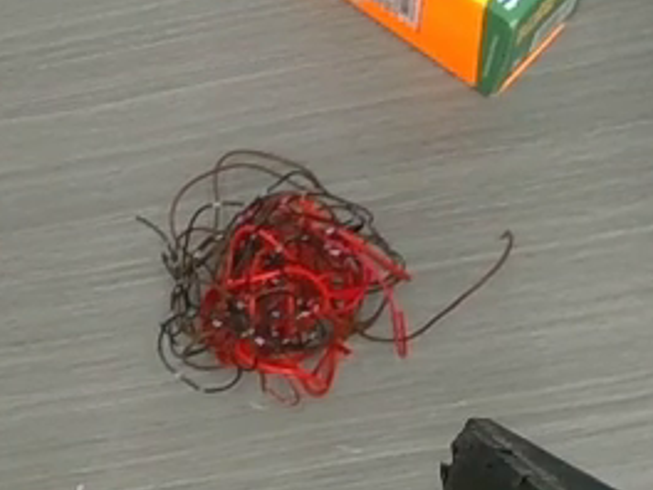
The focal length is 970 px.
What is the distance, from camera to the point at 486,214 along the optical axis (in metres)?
0.510

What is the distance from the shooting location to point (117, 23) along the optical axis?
0.556 meters

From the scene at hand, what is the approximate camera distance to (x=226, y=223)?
0.506 meters

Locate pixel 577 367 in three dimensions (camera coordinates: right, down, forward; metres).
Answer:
(0.118, 0.059, 0.480)

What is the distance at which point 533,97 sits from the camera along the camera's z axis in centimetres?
53.7

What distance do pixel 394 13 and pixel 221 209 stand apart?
138mm

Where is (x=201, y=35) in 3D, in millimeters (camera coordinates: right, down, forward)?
(-72, -118, 553)

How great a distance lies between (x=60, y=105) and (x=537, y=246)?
267 millimetres

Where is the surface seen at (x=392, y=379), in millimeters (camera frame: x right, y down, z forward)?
(31, 66, 476)

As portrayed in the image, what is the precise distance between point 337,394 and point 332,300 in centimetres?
4.6

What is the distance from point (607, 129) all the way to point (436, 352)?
5.92 inches

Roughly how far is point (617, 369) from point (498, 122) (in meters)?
0.142

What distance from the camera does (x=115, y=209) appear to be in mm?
510

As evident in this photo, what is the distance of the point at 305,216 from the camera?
0.487 m

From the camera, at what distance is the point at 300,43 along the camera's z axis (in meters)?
0.550

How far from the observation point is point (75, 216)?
1.668 ft

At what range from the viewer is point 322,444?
0.463 metres

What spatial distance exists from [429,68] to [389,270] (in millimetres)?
121

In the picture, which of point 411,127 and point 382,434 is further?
point 411,127

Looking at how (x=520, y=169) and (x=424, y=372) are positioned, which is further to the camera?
(x=520, y=169)

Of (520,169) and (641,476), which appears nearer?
(641,476)
